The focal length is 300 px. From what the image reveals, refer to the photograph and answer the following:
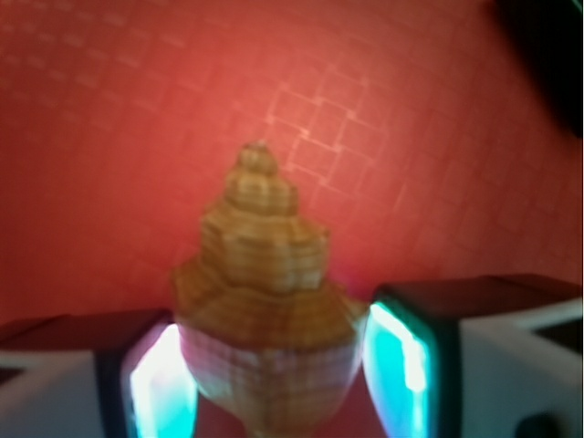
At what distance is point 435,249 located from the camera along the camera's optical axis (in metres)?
0.074

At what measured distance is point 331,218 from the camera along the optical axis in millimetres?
74

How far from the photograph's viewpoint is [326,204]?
7.3 cm

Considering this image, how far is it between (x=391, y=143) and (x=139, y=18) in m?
0.071

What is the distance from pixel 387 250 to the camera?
7.4 cm

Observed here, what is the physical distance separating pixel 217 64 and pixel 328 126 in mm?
31

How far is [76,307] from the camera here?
74 mm

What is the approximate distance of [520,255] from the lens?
0.074m

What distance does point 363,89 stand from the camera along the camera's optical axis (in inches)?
2.86

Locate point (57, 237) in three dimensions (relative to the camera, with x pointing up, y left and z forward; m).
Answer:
(-0.004, 0.056, 0.074)

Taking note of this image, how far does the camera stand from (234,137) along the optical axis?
0.073 metres

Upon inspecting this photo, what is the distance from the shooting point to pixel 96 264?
74mm

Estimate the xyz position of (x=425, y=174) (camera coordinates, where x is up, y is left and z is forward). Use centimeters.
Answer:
(1.2, -3.7, 7.3)

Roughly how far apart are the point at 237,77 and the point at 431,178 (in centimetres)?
5.4

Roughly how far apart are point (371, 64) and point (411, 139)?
0.021 m

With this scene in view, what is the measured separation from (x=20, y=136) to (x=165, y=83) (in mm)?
41

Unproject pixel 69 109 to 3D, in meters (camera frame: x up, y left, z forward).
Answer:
(0.029, 0.053, 0.073)
